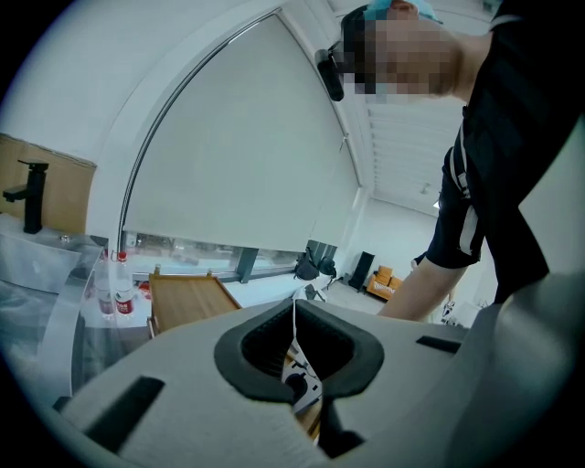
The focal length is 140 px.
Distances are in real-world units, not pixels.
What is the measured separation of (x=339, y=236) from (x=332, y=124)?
7.957 ft

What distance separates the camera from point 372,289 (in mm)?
3020

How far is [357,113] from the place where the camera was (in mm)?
1546

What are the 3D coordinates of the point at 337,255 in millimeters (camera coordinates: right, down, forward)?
(1273, 640, 3552)

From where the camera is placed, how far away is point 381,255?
11.634 ft

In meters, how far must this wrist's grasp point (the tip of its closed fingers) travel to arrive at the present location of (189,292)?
0.53

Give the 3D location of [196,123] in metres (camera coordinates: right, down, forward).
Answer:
(-0.476, -0.552, 0.512)

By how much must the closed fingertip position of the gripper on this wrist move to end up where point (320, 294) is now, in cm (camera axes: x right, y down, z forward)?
(37.4, 75.1, 152.7)

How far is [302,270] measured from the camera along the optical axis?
5.981 ft

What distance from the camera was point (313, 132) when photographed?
49.90 inches

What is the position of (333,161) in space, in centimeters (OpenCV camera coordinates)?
(62.6, -103.2, 183.5)

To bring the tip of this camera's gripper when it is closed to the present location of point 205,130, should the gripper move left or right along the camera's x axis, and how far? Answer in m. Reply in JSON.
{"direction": "left", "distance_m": 0.457}

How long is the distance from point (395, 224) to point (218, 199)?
451.3 centimetres

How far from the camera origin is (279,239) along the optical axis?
136.8 cm

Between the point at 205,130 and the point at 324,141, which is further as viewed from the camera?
the point at 324,141

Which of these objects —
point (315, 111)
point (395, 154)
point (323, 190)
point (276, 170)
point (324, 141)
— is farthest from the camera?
point (395, 154)

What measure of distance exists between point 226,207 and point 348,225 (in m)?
3.43

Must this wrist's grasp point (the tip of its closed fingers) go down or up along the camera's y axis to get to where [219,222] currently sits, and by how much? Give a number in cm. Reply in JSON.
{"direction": "up", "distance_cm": 11.1}

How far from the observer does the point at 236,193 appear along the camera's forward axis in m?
0.85

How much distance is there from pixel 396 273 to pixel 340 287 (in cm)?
174.4

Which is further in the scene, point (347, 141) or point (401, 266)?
point (401, 266)

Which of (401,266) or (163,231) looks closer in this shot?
(163,231)

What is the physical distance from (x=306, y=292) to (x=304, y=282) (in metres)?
0.37

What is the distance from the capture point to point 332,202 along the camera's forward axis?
2240mm

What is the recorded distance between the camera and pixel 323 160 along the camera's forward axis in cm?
160.1

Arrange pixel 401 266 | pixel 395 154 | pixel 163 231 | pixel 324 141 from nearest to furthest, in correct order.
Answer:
pixel 163 231 → pixel 324 141 → pixel 395 154 → pixel 401 266

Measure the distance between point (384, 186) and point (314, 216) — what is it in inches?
124.32
